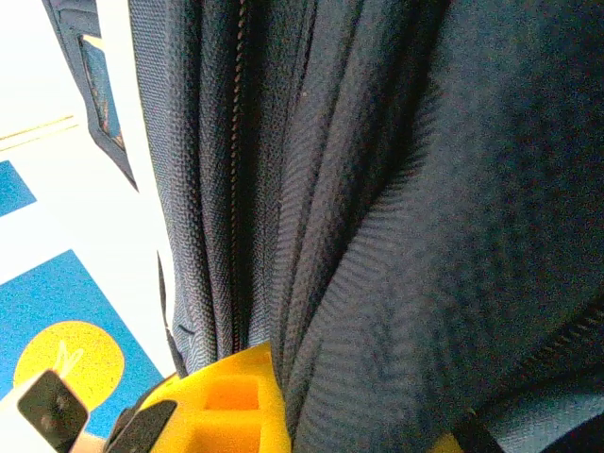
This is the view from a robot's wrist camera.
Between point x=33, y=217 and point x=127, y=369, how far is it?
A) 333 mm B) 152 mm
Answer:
A) 333 mm
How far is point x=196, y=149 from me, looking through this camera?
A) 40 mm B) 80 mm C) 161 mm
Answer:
B) 80 mm
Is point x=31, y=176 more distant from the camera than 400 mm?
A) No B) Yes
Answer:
B) Yes
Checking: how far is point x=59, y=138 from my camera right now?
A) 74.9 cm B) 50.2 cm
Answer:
A) 74.9 cm
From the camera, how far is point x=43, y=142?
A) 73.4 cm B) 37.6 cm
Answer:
A) 73.4 cm
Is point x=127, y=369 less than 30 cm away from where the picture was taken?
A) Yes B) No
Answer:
B) No
